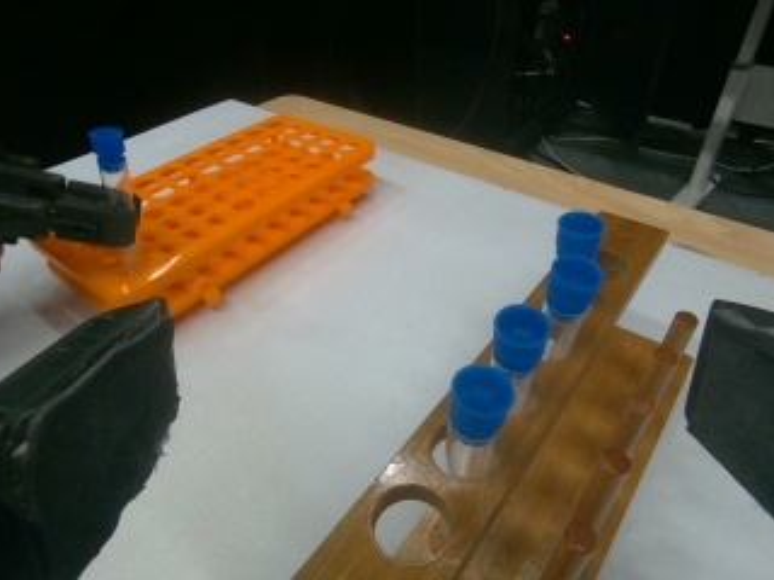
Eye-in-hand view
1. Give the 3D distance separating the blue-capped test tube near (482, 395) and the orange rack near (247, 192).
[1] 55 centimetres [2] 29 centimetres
2
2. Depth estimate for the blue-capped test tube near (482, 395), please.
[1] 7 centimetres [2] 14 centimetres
2
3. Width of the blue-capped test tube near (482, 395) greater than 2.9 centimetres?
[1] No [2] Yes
1
